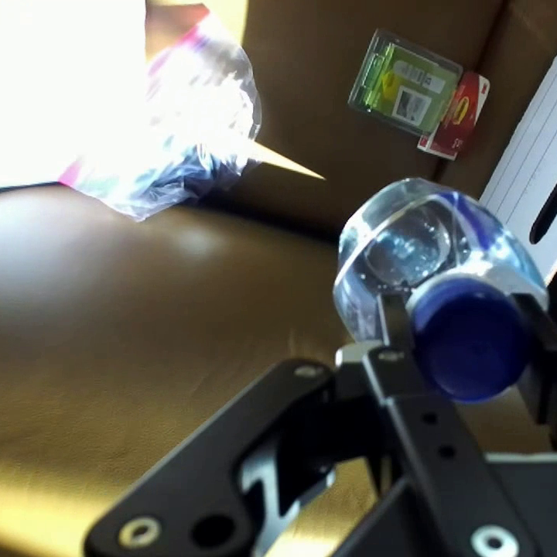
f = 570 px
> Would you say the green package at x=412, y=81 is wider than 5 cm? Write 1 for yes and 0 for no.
1
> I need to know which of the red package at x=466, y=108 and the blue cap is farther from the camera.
red package
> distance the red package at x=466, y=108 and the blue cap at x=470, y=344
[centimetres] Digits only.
65.4
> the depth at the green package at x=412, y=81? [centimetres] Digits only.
71.2
